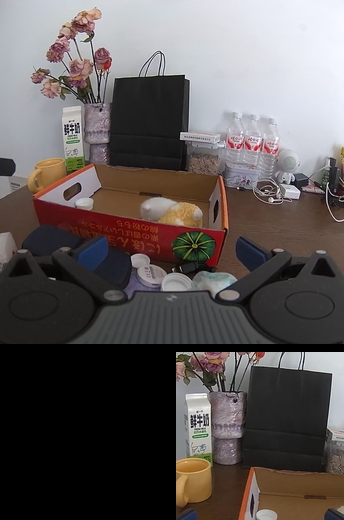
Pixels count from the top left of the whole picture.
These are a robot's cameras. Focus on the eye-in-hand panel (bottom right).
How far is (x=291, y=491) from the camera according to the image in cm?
46.6

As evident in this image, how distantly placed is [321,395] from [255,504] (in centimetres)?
37.2

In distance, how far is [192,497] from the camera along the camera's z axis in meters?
0.405

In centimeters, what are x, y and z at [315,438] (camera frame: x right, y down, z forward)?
(17.1, 0.4, 59.7)

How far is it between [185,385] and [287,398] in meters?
0.394

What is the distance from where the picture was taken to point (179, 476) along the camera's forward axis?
389 millimetres

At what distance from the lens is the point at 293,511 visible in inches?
15.87

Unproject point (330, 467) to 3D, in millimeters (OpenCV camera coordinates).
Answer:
(227, 96, 608)

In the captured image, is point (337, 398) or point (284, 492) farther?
point (337, 398)

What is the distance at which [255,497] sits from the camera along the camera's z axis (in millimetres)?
411

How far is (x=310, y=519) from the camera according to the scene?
1.236 ft

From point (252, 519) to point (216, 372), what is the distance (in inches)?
15.97

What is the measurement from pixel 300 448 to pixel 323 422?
0.350 feet

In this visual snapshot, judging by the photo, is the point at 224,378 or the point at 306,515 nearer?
the point at 306,515

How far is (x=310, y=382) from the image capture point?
57.3 centimetres

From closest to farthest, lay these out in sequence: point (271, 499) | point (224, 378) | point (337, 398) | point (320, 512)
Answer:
point (320, 512), point (271, 499), point (224, 378), point (337, 398)

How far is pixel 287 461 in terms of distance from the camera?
0.624 metres
